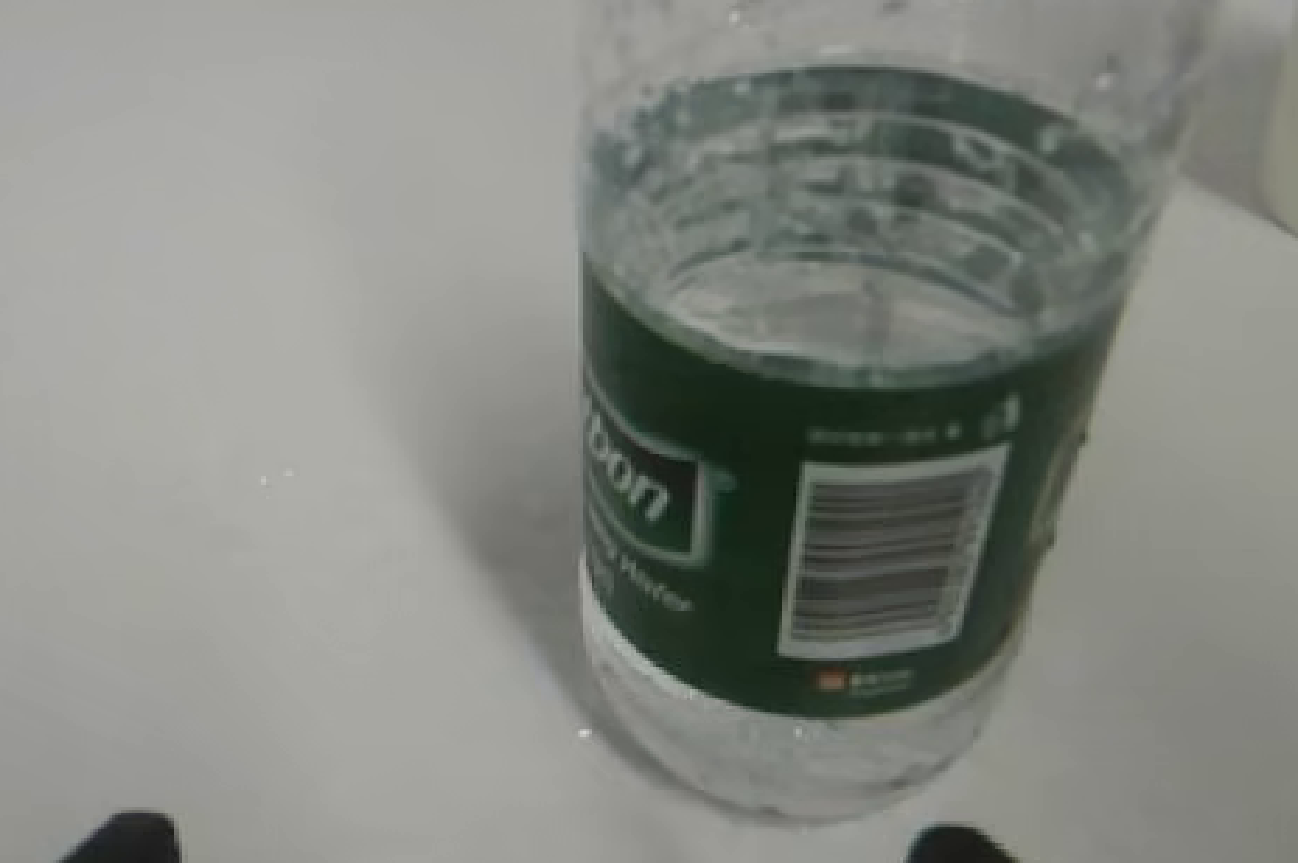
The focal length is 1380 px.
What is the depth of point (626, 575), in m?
0.160
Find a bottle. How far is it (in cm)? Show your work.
Position in the image: (789, 396)
Edge pixels: (584, 357), (1105, 357)
Apparent size = 1105 - 584 = 521 px
Real size ≈ 5.1 cm
Depth = focal length × real size / apparent size = 1380 × 5.1 / 521 = 13.5 cm
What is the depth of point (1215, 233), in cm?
27.4
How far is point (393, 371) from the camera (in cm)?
25.6
